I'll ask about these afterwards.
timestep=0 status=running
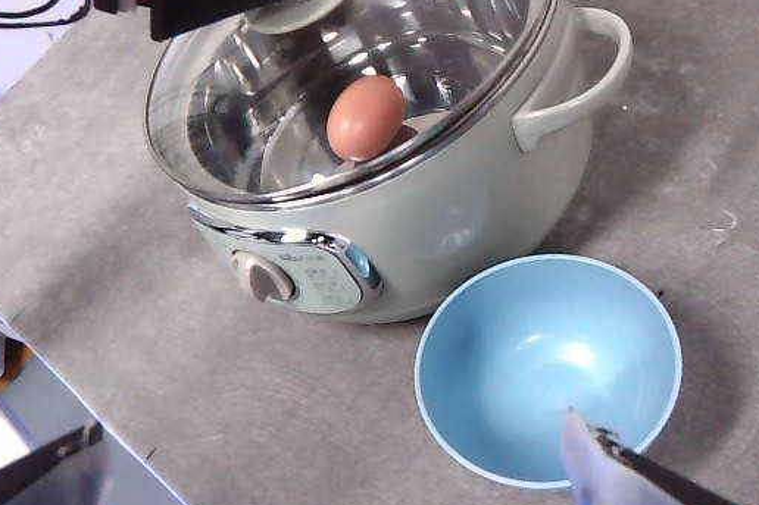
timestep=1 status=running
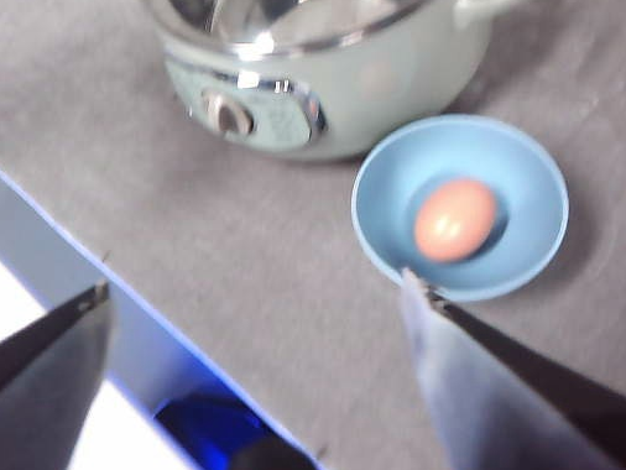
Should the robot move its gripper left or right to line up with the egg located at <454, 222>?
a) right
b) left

a)

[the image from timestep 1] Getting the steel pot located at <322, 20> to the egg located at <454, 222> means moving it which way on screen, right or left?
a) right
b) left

a)

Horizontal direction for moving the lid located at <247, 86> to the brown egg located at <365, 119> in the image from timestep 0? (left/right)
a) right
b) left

a)

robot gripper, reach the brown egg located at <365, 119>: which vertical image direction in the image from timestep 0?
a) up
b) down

a)

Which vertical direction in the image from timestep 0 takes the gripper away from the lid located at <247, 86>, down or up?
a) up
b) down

b)

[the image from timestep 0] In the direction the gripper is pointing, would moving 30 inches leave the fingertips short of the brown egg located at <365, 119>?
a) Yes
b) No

b)

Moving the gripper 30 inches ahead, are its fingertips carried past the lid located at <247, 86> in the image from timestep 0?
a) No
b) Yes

b)

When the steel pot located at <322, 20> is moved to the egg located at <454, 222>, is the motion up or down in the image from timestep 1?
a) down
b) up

a)

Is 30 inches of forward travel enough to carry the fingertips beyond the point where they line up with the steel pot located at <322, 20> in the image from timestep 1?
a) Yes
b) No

a)

